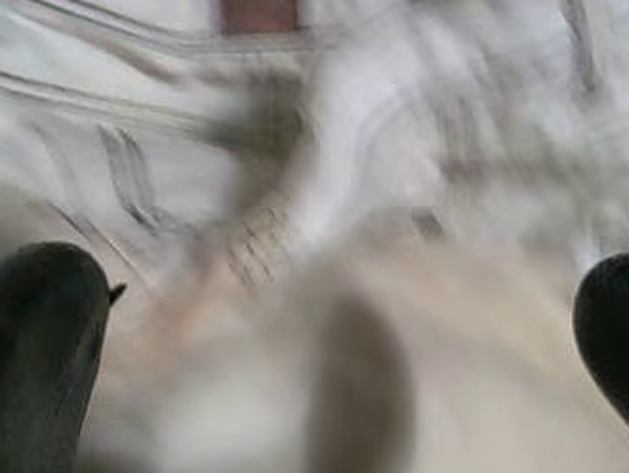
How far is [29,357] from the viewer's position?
7.5 cm

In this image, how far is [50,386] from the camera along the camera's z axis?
82 millimetres

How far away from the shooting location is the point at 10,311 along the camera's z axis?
2.95 inches

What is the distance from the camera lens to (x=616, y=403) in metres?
0.102

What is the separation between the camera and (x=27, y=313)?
0.250ft

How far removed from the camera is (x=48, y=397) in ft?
0.266
